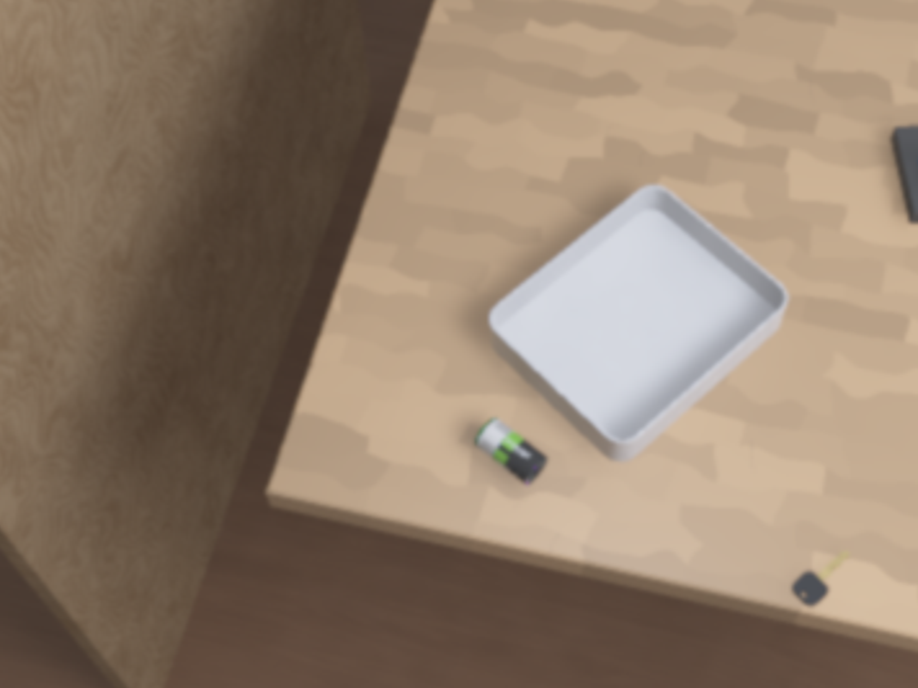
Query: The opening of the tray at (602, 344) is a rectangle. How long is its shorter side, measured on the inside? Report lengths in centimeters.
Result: 15
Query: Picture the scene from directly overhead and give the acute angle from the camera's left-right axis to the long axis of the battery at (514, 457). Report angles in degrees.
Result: 41
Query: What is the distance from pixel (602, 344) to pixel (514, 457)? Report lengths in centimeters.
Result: 13
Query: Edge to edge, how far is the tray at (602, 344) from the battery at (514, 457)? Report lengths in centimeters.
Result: 4
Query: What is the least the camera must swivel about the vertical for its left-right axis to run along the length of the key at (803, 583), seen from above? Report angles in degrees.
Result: 41
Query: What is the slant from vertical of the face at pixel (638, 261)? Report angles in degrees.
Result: 90
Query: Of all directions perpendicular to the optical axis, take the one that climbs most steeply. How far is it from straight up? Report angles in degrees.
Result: 61
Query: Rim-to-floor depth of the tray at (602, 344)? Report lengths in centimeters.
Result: 3
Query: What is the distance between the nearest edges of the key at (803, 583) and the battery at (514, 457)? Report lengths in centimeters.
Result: 19
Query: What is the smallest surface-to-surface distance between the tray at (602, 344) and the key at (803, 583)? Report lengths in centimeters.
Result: 14
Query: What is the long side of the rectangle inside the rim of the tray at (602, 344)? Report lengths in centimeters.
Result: 18
